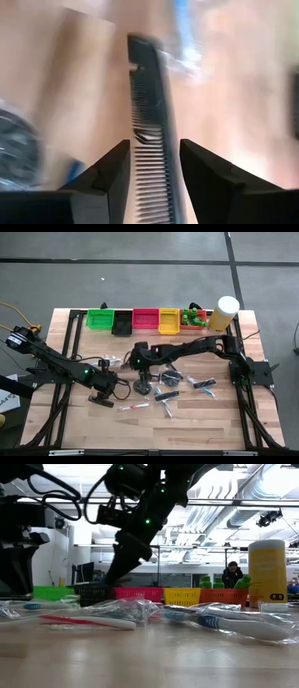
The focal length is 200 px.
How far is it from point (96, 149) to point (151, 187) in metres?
0.054

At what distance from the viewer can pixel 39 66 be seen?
0.501 feet

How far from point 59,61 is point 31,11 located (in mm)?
47

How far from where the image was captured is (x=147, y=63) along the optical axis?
0.597ft

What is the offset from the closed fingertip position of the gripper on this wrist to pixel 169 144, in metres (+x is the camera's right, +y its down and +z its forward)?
(0.013, 0.010, 0.067)

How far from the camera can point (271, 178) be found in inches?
8.25

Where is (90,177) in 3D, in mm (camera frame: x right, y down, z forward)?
(-19, 21, 63)

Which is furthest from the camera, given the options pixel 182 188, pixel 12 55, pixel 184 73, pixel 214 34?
pixel 214 34

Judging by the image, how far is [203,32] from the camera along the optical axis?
21.5cm

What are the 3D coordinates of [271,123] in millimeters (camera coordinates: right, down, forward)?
(132, 13, 223)

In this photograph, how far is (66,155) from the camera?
148 mm

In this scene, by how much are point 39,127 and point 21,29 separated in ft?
0.263

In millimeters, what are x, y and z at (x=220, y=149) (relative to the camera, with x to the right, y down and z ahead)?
(68, 36, 195)

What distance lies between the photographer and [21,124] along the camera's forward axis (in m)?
0.139

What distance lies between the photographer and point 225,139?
19.9 centimetres

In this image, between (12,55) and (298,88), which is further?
(298,88)

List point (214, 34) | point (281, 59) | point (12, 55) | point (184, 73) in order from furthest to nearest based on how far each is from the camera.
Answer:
point (281, 59), point (214, 34), point (184, 73), point (12, 55)

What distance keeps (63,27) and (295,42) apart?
0.274 metres

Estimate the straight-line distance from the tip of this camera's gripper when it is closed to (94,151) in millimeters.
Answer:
68

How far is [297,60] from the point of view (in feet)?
0.843

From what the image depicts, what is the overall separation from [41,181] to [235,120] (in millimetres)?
182

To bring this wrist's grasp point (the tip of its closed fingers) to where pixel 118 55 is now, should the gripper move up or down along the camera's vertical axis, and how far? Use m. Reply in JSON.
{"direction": "up", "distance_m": 0.068}

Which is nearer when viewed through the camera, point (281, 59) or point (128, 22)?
point (128, 22)

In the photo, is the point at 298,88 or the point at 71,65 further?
the point at 298,88

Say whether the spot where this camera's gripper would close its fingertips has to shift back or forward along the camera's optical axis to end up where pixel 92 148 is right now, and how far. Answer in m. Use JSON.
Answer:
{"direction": "forward", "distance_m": 0.046}

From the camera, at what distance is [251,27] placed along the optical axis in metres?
0.241

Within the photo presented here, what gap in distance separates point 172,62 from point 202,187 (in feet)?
0.455
